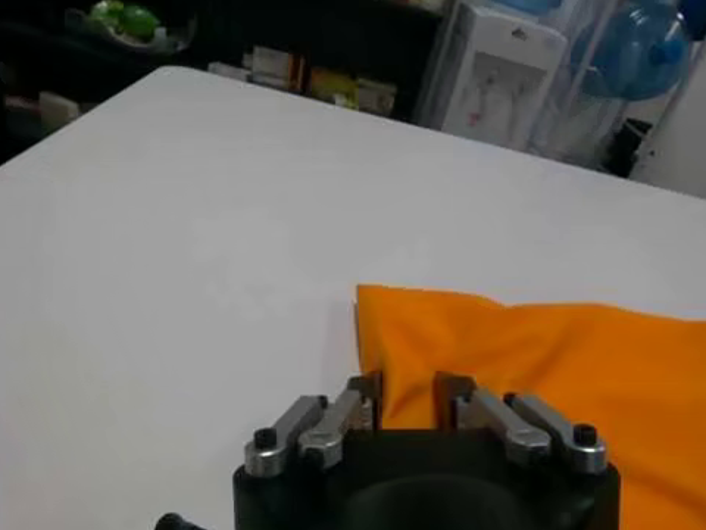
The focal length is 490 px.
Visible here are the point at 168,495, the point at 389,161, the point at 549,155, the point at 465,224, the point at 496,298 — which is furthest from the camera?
the point at 549,155

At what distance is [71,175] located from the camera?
342mm

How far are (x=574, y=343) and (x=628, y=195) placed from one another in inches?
15.52

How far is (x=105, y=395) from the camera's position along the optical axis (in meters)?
0.208

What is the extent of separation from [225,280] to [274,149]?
0.202 m

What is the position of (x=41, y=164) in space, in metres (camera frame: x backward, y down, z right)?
(-0.346, -0.069, -0.213)

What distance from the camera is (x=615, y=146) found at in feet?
5.977

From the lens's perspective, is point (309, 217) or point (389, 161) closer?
point (309, 217)

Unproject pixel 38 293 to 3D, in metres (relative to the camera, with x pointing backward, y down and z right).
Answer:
(-0.248, 0.014, -0.155)

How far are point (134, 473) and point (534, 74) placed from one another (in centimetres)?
156.7

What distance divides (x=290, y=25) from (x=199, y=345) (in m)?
1.748

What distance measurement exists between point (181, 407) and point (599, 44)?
5.540ft

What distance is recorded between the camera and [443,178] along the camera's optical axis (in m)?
0.487

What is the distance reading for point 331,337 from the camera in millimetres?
265

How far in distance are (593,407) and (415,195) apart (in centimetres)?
24.1

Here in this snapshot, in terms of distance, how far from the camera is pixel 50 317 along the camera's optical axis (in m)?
0.237

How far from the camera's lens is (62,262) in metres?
0.269

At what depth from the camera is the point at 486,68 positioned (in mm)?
1455

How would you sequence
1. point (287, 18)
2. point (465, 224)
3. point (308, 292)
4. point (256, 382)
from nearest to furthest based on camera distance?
point (256, 382) → point (308, 292) → point (465, 224) → point (287, 18)

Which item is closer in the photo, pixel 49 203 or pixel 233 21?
pixel 49 203

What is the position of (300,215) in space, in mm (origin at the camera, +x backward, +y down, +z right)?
(-365, -36, -38)

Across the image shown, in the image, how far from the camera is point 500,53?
1.419 metres
